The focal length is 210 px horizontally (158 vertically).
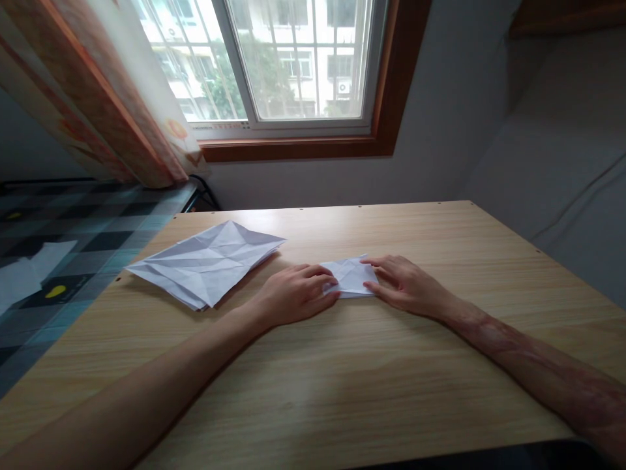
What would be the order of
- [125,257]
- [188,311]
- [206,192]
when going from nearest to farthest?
1. [188,311]
2. [125,257]
3. [206,192]

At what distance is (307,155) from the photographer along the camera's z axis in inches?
43.20

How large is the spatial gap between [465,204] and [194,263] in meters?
0.771

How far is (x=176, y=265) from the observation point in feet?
1.446

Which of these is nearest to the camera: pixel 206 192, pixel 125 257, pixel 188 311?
pixel 188 311

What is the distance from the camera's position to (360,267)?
406 mm

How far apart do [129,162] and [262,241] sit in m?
0.814

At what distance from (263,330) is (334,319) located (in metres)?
0.110

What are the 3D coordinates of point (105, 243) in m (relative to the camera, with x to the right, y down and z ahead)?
(-0.658, 0.036, 0.727)

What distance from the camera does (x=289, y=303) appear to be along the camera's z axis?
12.32 inches

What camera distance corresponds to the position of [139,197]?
96.4cm

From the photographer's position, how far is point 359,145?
1.062 meters

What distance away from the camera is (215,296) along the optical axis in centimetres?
37.0

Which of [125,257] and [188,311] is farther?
[125,257]

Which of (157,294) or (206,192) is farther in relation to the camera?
(206,192)

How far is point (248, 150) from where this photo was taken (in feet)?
3.448

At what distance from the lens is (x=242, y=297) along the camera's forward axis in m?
0.389

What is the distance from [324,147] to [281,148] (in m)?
0.220

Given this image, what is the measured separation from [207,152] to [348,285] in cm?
107.1

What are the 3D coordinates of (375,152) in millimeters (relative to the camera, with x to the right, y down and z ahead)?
(329, -577, 1073)

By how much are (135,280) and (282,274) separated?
0.304m

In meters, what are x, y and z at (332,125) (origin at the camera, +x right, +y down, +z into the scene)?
(0.101, -0.733, 1.055)
